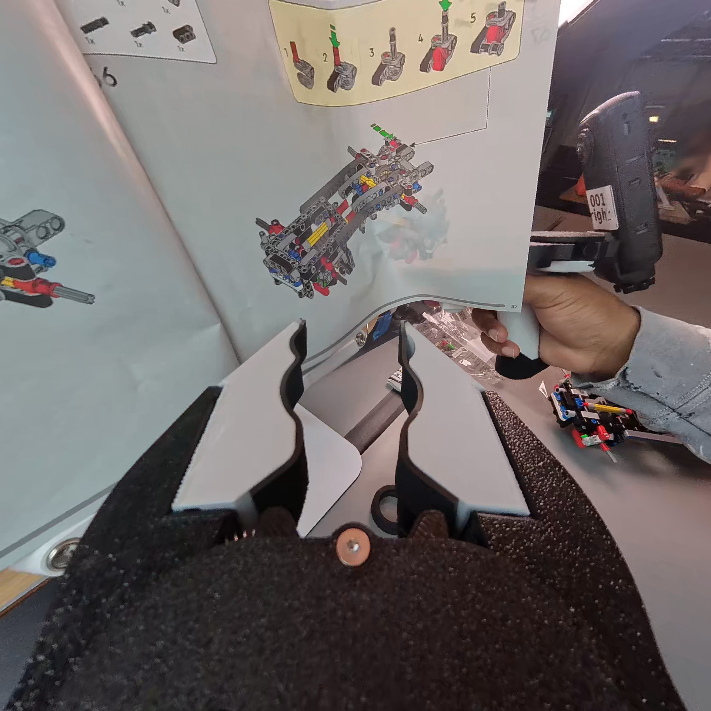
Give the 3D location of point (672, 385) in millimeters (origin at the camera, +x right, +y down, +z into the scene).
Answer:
(218, 21, 205)

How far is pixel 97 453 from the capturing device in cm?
11.6

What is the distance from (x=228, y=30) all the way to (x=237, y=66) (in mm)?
14

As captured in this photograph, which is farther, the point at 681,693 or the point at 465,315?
the point at 465,315

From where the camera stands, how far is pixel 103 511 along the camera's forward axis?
0.060 m

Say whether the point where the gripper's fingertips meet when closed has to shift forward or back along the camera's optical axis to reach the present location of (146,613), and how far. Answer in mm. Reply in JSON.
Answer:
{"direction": "back", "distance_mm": 109}

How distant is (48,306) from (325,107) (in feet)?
0.574

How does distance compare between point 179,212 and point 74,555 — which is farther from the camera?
point 179,212

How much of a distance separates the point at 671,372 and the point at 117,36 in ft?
1.153

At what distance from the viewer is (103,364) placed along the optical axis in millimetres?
115

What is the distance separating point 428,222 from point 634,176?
0.437 feet

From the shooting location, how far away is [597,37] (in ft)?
1.158

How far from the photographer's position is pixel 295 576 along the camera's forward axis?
4.8 cm

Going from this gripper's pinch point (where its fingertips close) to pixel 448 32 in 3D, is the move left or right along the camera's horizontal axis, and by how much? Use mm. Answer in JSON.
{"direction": "right", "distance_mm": 50}

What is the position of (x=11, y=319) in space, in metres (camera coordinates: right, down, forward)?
(-0.112, -0.012, 0.097)

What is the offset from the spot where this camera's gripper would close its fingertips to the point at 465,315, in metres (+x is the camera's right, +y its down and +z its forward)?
(0.197, -0.058, 0.382)

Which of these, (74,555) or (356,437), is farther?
(356,437)

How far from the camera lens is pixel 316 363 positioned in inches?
7.95

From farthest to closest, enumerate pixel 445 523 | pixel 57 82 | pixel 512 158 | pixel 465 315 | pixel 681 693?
pixel 465 315 → pixel 681 693 → pixel 512 158 → pixel 57 82 → pixel 445 523

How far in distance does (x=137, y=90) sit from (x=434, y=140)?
15.4cm

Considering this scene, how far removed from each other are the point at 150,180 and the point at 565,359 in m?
0.295

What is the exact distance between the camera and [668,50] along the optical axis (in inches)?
153.83

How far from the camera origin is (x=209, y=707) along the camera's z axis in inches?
1.44

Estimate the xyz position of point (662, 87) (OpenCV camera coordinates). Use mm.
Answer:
(3590, -3139, 3490)

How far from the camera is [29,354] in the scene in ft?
0.330

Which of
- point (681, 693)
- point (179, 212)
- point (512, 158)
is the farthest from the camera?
point (681, 693)

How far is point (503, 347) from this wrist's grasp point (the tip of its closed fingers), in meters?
0.170
